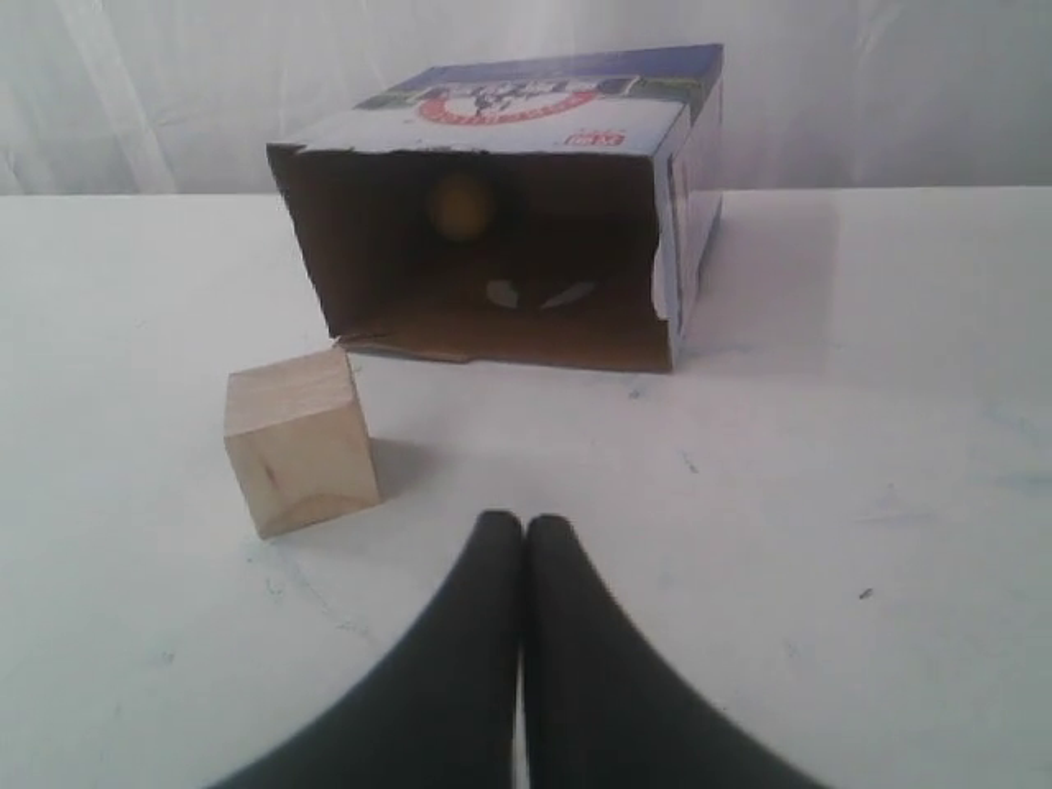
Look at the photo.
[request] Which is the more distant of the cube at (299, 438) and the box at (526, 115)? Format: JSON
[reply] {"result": "box"}
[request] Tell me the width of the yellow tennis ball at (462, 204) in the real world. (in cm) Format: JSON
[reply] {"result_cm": 5.1}
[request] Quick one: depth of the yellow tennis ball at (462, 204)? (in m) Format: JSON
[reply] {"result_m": 0.637}
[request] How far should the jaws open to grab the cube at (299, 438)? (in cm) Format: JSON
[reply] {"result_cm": 6.3}
